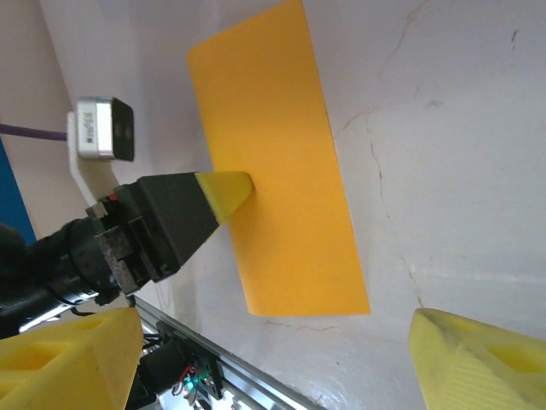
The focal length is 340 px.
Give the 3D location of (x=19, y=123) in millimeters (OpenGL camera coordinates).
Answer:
(-492, 159, -648)

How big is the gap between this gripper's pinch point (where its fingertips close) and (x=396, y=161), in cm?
11.5

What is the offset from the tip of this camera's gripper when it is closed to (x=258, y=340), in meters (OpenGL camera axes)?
(-0.015, -0.104, -0.247)

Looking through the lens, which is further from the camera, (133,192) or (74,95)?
(74,95)

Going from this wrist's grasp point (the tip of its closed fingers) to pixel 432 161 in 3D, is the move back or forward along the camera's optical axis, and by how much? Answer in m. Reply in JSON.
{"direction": "forward", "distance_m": 0.064}

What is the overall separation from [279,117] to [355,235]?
93mm

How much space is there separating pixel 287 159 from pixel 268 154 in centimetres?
2.0

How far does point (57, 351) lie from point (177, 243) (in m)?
0.132

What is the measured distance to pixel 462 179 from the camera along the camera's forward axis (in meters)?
0.150

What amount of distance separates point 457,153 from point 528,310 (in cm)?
7.5

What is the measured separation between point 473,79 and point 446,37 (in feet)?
0.069

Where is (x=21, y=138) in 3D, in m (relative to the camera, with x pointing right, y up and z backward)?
(-0.489, 0.130, -0.649)

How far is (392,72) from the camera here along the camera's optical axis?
160 mm

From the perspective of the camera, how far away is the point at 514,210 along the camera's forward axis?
138 mm

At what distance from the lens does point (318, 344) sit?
26.5 cm

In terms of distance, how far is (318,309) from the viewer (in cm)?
25.2

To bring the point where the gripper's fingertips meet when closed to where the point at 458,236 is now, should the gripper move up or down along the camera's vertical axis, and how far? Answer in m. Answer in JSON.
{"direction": "up", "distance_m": 0.019}

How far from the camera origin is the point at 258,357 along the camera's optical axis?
352 millimetres

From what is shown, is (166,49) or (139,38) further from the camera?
(139,38)

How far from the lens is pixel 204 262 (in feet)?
1.276

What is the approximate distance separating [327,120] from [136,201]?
125mm

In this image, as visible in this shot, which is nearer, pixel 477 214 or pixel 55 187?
pixel 477 214

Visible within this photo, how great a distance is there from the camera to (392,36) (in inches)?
6.13

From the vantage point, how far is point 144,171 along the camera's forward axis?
45.8 centimetres

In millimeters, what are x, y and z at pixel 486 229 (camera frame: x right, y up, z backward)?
(96, -11, -148)

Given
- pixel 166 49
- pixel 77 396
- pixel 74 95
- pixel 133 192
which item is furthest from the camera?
pixel 74 95

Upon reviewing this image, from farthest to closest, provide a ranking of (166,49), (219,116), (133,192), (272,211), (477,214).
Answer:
(166,49)
(219,116)
(272,211)
(133,192)
(477,214)
